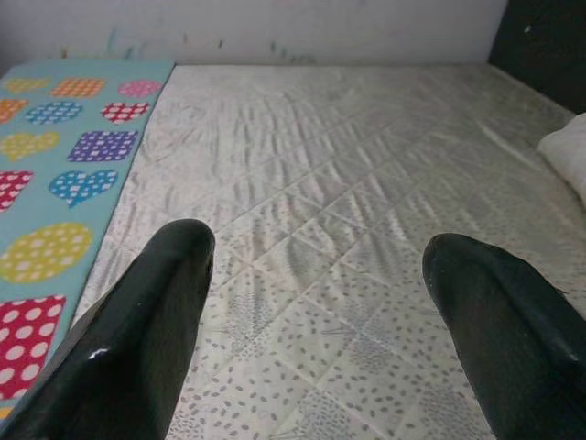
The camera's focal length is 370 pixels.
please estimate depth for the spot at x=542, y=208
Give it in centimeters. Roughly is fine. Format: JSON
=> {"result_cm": 75}
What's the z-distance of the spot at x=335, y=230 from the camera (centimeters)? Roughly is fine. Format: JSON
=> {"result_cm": 66}
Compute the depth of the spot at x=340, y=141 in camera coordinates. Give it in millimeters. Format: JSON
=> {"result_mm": 909}
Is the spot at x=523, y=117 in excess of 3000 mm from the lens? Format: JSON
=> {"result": false}
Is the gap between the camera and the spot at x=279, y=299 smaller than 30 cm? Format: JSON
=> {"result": false}
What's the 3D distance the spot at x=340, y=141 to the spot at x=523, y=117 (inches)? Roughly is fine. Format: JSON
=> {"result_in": 24}
